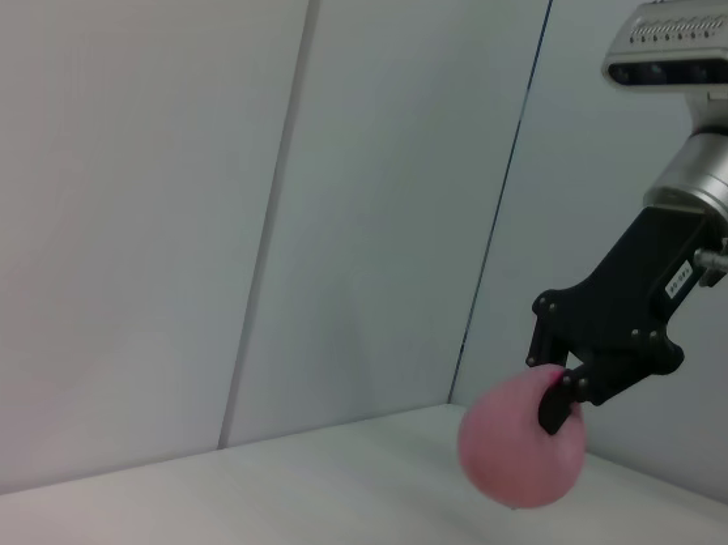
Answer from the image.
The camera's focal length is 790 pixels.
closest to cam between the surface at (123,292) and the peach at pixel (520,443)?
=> peach at pixel (520,443)
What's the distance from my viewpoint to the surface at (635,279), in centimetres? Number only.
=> 41.2
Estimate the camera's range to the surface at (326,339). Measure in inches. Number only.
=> 29.0
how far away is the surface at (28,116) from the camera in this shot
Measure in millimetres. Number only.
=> 450
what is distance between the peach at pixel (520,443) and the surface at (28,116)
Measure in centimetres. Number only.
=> 32.4
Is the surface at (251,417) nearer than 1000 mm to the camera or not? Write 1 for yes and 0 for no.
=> 1
